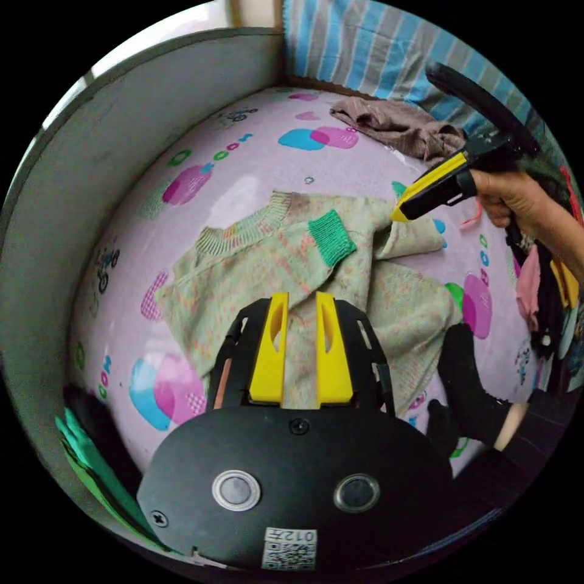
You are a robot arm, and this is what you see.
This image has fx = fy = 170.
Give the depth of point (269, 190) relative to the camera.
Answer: About 277 millimetres.
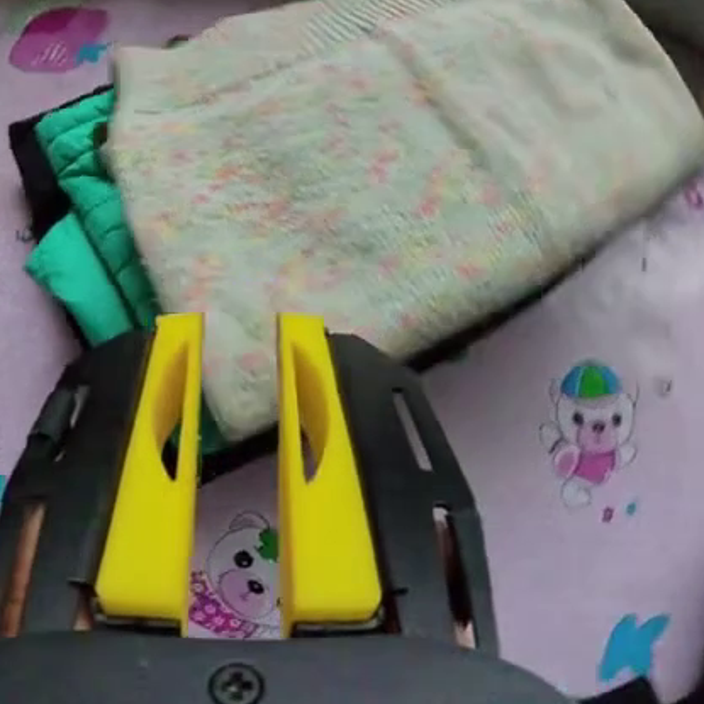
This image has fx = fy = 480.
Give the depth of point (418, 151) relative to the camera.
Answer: About 224 millimetres.
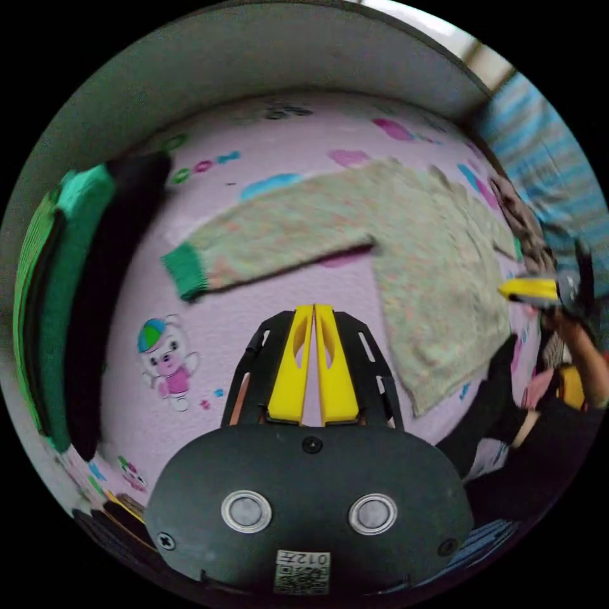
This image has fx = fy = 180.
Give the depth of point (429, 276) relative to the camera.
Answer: About 238 millimetres.
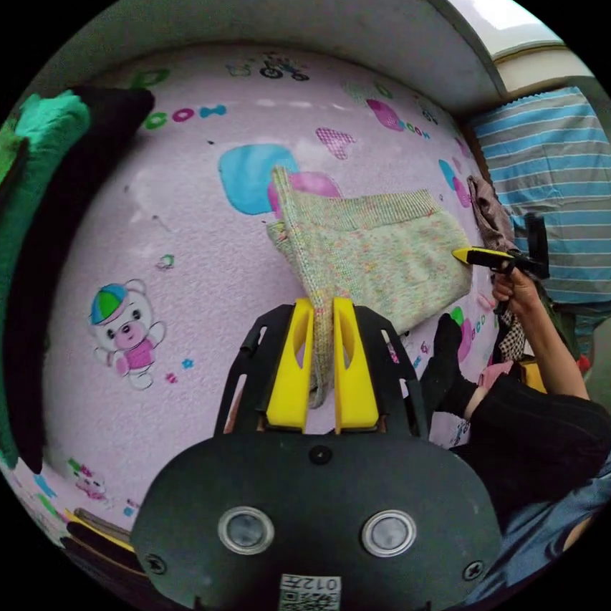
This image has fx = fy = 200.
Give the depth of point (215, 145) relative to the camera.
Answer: About 223 millimetres.
